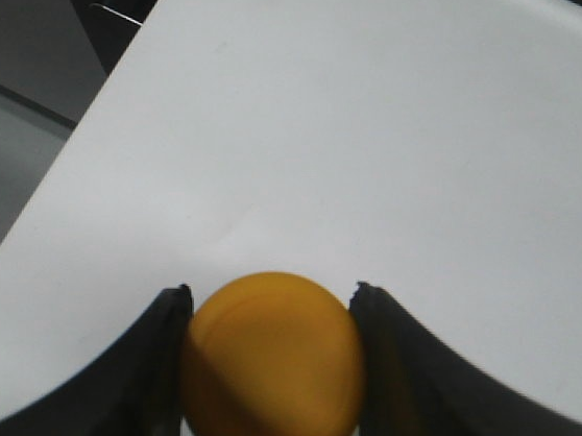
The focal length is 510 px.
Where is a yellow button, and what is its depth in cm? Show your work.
Location: (273, 379)
Edge pixels: (180, 373), (363, 373)
Size in the image = 363 − 180 = 183 px
Physical size ≈ 3.8 cm
Distance from the camera = focal length × physical size / size in the image = 510 × 3.8 / 183 = 10.6 cm
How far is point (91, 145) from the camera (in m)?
0.198
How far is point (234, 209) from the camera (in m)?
0.194
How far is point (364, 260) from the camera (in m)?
0.191
